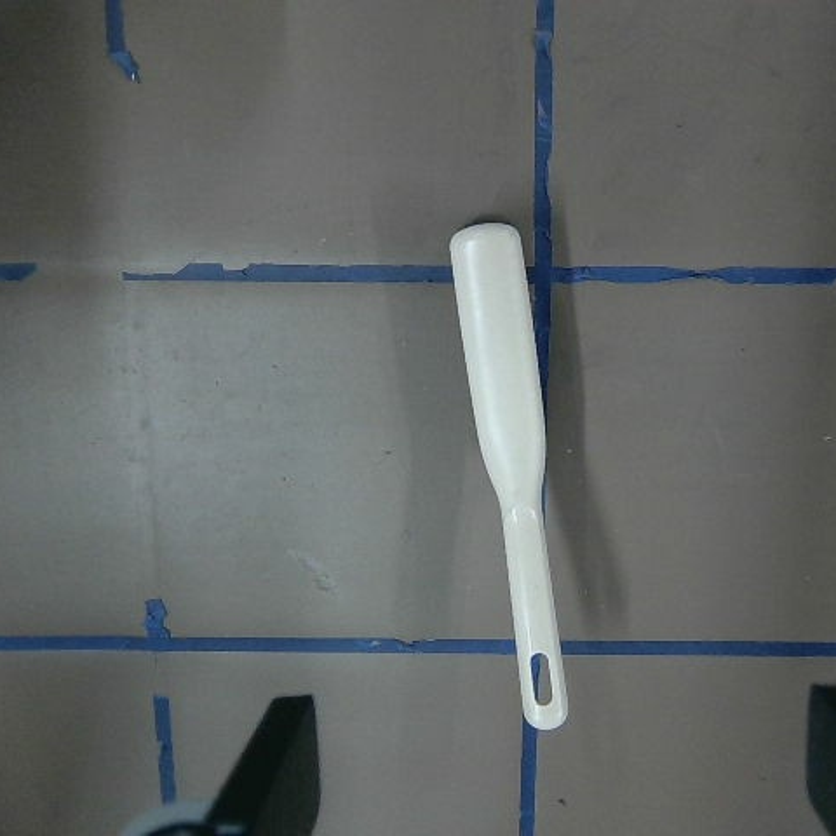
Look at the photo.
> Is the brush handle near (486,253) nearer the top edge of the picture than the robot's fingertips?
yes
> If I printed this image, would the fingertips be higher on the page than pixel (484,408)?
no
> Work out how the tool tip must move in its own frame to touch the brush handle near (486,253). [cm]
left: 1.8 centimetres, up: 11.6 centimetres and forward: 29.5 centimetres
